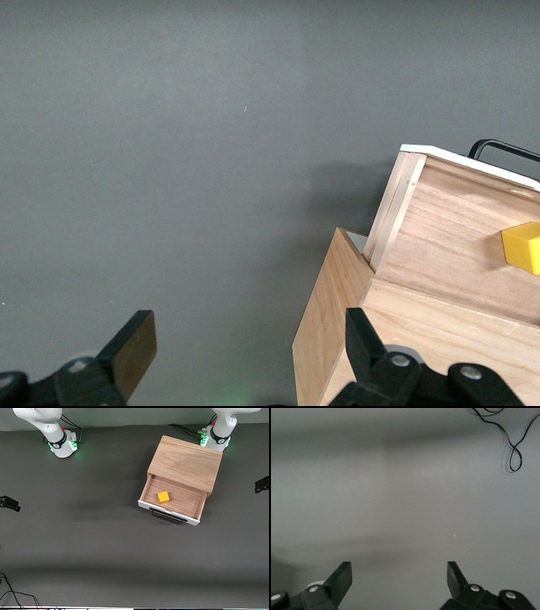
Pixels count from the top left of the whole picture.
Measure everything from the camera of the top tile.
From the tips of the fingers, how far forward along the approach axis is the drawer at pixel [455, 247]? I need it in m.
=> Approximately 0.291 metres.
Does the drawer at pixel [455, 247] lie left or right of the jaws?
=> Right.
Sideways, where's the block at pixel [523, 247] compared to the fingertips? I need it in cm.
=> 32.9 centimetres to the right.
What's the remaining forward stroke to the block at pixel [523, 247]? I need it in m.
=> Approximately 0.248 metres.
